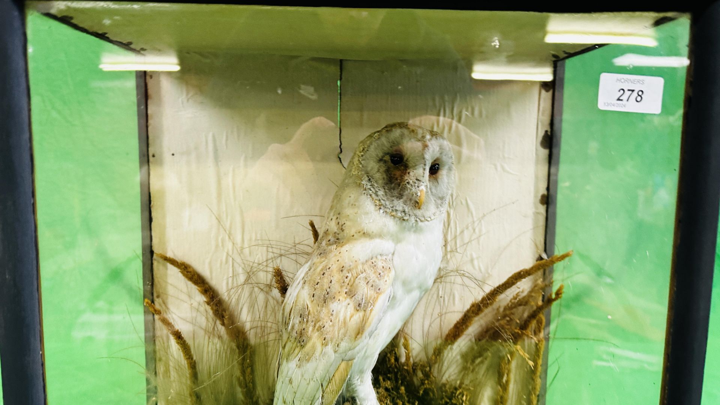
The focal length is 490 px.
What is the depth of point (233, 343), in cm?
46.7
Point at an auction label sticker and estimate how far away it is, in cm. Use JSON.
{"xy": [630, 93], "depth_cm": 40.3}
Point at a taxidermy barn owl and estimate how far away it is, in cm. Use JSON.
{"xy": [366, 265], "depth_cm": 36.6}
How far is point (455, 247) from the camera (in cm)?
48.7
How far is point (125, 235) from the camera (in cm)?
45.3
